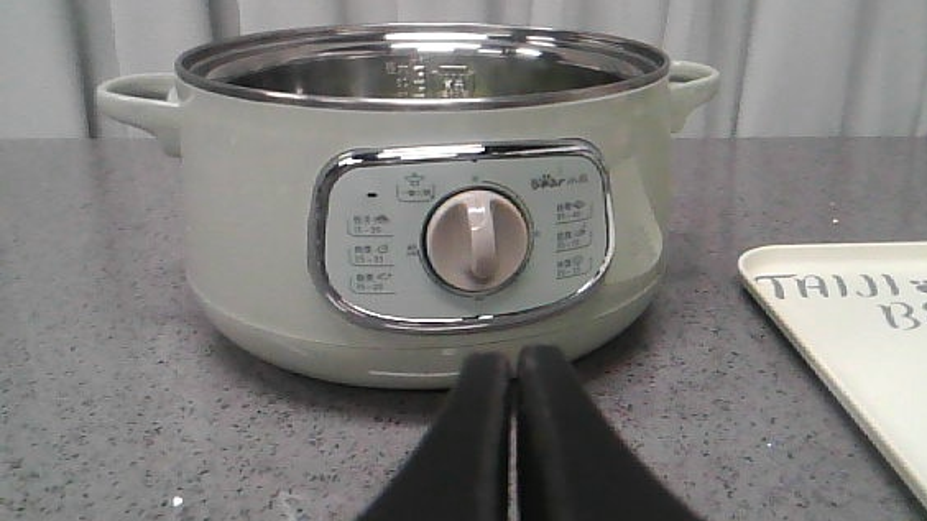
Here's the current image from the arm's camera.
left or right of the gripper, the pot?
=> Left for the pot.
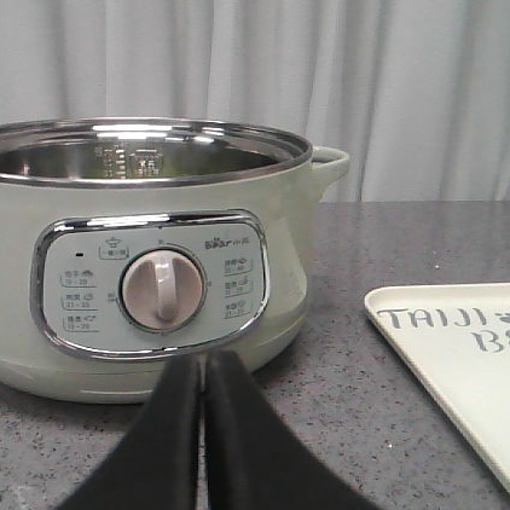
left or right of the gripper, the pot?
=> Left for the pot.
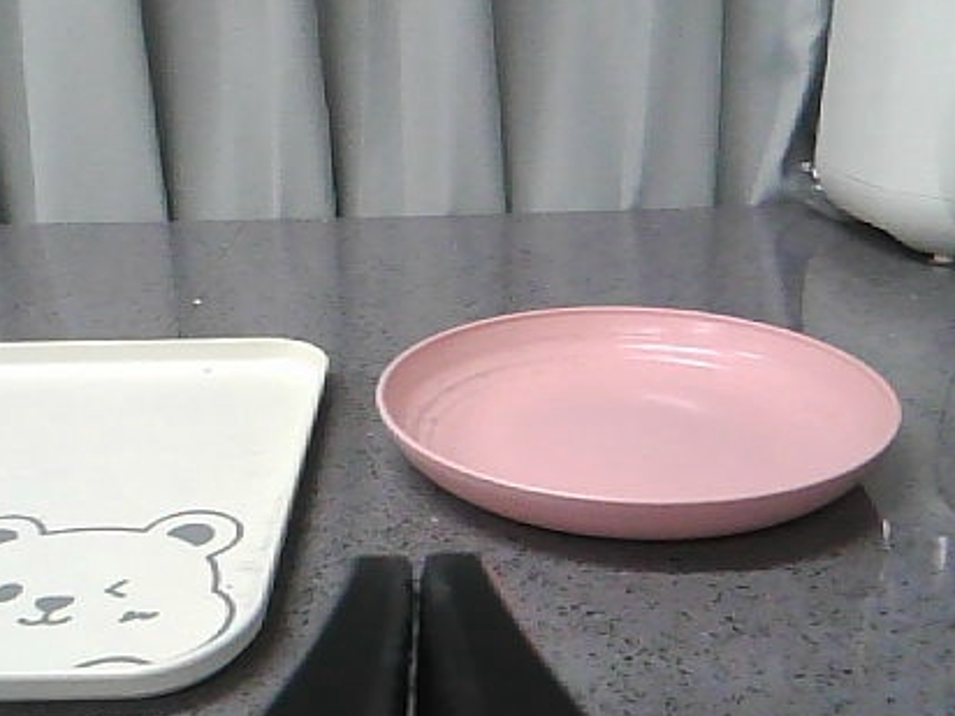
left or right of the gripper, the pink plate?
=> Right for the pink plate.
